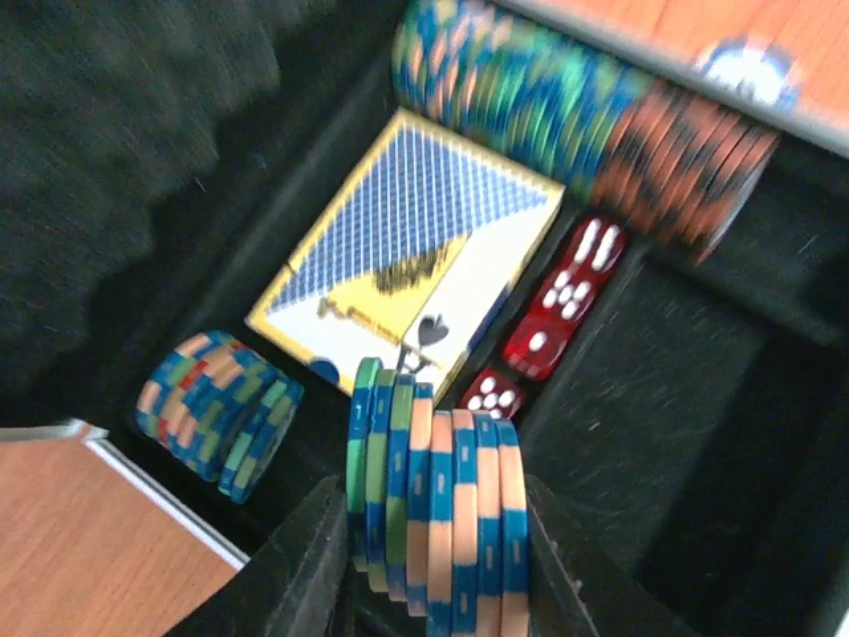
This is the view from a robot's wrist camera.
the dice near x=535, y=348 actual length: 2.2 in.
